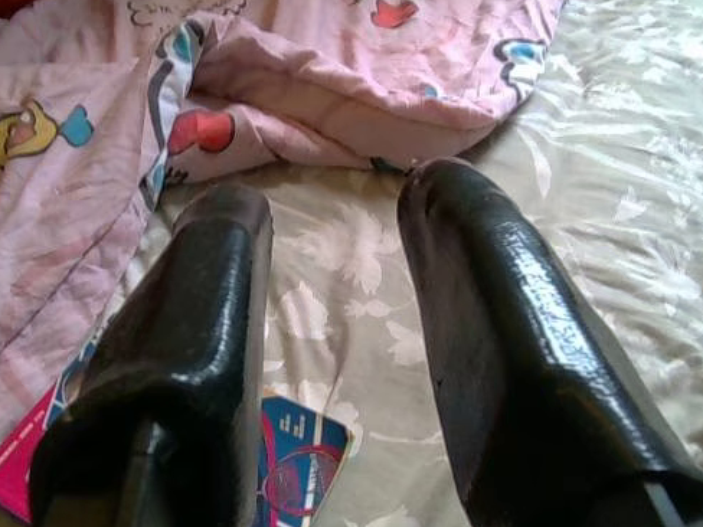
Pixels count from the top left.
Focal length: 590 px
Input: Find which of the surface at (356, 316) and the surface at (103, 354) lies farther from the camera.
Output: The surface at (356, 316).
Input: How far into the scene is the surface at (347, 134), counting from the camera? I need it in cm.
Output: Approximately 57.0 cm.
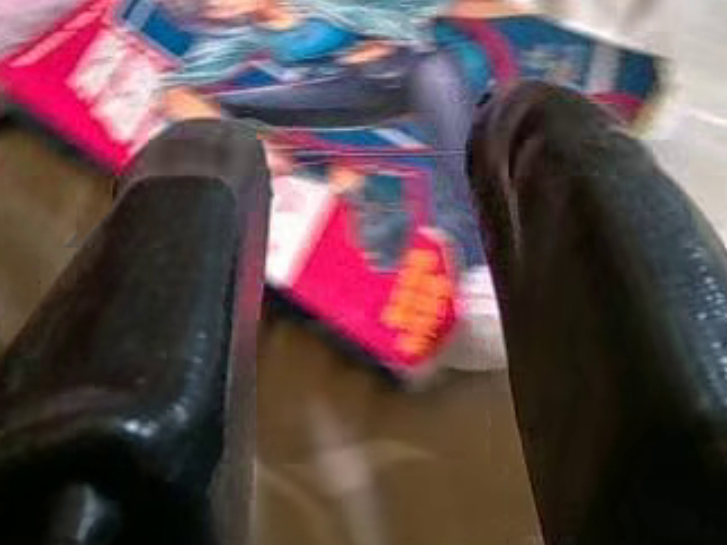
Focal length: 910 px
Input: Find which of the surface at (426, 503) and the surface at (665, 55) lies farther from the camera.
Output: The surface at (665, 55).
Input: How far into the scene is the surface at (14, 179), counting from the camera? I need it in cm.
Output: Approximately 33.7 cm.
